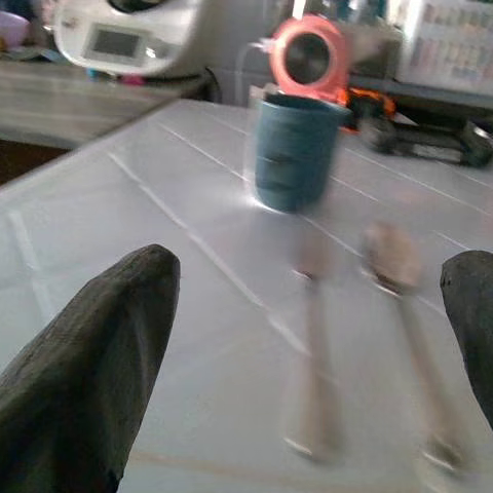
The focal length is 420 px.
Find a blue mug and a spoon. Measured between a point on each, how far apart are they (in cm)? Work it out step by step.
Blue mug: at (296, 127), depth ≈ 32.5 cm
Spoon: at (392, 257), depth ≈ 29.7 cm
Offset in the image plane ≈ 12.1 cm
Depth offset = 32.5 − 29.7 = 2.8 cm
Distance = √(offset in the image plane² + depth offset²) = √(12.1² + 2.8²) = 12.4 cm
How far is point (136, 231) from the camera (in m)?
0.31
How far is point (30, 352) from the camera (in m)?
0.06
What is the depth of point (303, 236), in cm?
34.3
